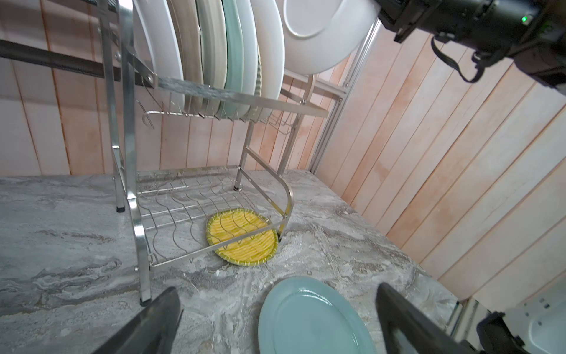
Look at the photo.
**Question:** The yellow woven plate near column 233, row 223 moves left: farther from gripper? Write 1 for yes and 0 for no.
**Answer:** 1

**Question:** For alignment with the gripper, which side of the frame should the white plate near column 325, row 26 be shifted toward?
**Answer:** left

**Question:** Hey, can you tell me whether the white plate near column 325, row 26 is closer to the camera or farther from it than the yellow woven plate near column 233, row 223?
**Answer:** closer

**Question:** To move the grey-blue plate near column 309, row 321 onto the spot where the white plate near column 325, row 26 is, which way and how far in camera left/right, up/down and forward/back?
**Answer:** 0.005 meters right, 0.459 meters up and 0.105 meters back

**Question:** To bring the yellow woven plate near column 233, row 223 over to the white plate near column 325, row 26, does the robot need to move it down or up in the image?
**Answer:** up

